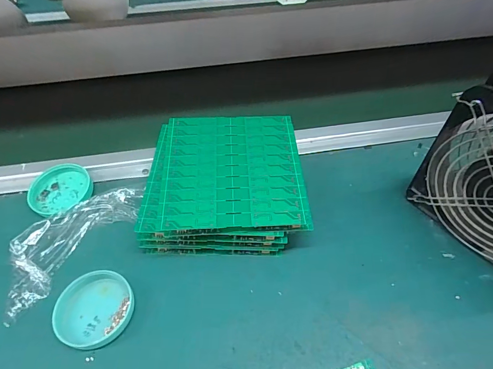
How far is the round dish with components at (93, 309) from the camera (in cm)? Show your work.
Endpoints: (53, 309), (134, 309)
Actual size: about 7.1 cm
Apparent size = 134 - 53 = 81 px
Focal length: about 320 px
Depth = focal length * actual size / apparent size = 320 * 7.1 / 81 = 28.0 cm
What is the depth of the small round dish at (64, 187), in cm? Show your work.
Endpoints: (28, 205), (89, 173)
Actual size: about 7.8 cm
Apparent size = sqrt((89 - 28)^2 + (205 - 173)^2) = 69 px
Depth = focal length * actual size / apparent size = 320 * 7.8 / 69 = 36.2 cm
